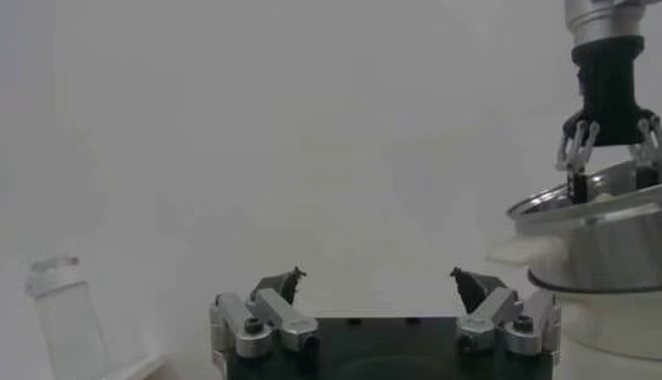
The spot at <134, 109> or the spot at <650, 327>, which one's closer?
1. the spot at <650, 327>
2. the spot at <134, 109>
1
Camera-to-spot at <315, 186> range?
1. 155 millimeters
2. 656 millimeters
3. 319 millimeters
2
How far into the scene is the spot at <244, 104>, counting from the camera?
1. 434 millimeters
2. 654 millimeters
2
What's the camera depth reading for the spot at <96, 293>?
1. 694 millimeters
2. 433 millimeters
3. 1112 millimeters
1
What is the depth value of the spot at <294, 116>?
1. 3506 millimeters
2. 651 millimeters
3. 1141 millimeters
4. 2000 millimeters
2
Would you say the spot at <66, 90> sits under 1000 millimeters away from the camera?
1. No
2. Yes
2
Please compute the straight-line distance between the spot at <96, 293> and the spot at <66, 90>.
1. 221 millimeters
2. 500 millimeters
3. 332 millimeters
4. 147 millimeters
3
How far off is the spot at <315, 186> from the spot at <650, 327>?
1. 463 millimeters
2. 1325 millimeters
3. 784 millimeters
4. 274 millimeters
1
